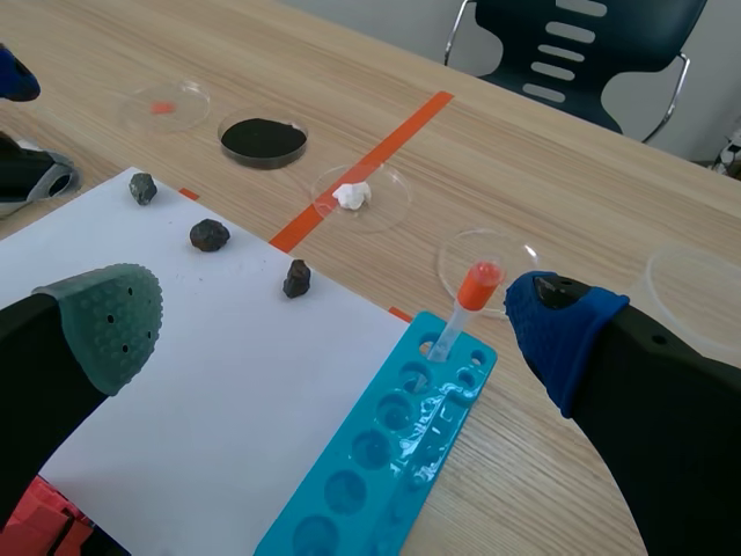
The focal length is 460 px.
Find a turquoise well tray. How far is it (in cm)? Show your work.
Pixel: (371, 446)
Edges: (338, 428), (430, 491)
Apparent size = √((430 - 338)² + (491 - 428)²) = 112 px
Actual size ≈ 5.2 cm
Distance = focal length × actual size / apparent size = 460 × 5.2 / 112 = 21.4 cm
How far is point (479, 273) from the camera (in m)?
0.18
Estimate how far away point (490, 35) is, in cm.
147.8
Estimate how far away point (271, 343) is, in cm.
31.9
